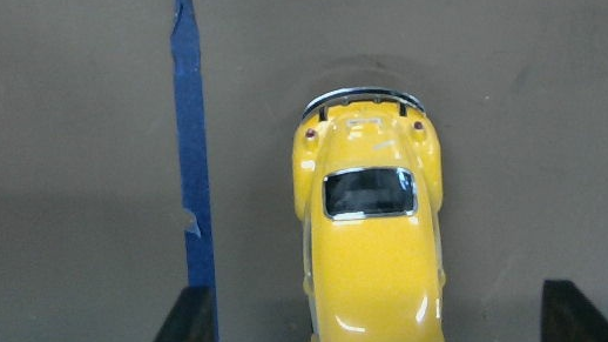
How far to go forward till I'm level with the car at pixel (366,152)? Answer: 0.9 centimeters
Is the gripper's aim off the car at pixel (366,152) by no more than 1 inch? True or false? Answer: False
